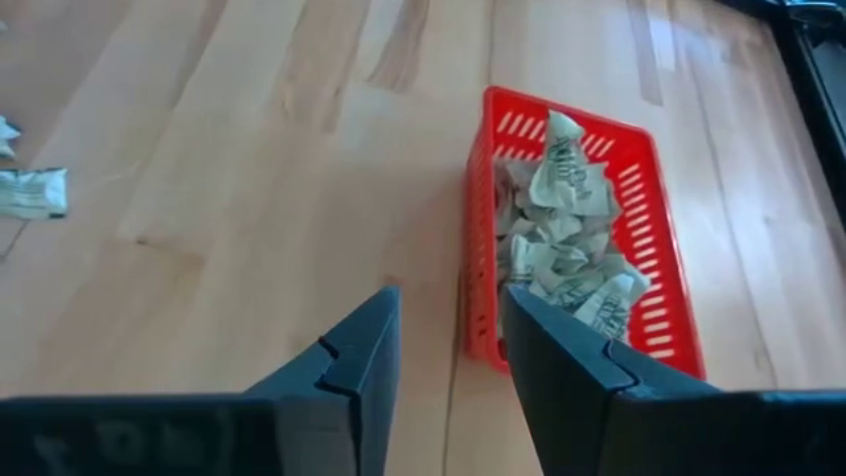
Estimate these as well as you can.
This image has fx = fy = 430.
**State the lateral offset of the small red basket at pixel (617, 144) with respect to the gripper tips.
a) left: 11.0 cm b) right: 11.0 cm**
b

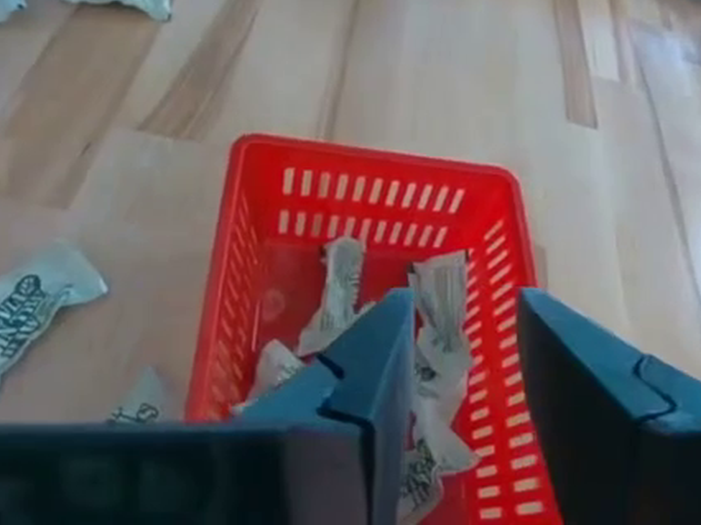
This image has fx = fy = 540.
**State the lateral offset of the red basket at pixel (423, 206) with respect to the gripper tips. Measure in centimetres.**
left: 1.2 cm

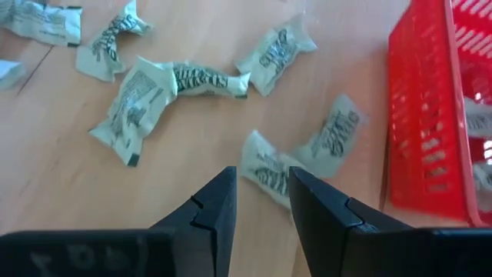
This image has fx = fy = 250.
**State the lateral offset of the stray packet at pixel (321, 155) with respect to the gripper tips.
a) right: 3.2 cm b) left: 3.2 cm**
a

